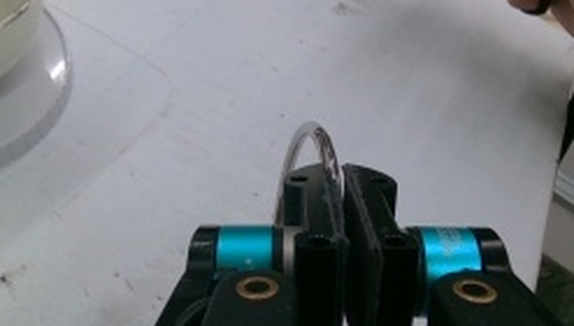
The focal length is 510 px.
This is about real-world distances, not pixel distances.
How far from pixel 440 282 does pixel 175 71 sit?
305mm

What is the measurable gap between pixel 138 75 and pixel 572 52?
41.9 centimetres

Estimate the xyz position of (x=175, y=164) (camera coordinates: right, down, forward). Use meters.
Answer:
(-0.067, 0.001, 0.306)

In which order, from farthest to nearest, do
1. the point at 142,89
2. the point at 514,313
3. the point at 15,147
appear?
the point at 142,89 > the point at 15,147 > the point at 514,313

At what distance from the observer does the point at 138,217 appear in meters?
0.278

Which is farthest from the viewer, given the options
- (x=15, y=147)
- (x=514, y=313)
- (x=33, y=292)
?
(x=15, y=147)

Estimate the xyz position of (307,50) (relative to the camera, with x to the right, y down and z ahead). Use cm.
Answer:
(1.6, -8.8, 40.0)

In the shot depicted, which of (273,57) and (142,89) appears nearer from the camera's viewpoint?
(142,89)

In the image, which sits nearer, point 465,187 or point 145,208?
point 145,208

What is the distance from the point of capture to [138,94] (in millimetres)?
330

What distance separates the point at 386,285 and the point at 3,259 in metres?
0.231

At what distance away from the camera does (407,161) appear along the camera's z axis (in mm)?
357

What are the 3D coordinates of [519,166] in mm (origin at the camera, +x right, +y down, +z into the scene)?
(178, 3, 385)

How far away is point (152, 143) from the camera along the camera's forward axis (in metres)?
0.310

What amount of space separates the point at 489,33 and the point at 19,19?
0.402m

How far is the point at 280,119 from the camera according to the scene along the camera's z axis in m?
0.349

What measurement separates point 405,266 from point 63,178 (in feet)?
0.814

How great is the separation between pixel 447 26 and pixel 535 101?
103 mm

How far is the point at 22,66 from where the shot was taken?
0.300 meters

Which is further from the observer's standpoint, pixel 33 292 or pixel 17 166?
pixel 17 166

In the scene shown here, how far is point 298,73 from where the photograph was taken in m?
0.382

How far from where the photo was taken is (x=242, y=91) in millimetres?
355

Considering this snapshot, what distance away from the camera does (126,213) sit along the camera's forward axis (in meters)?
0.278
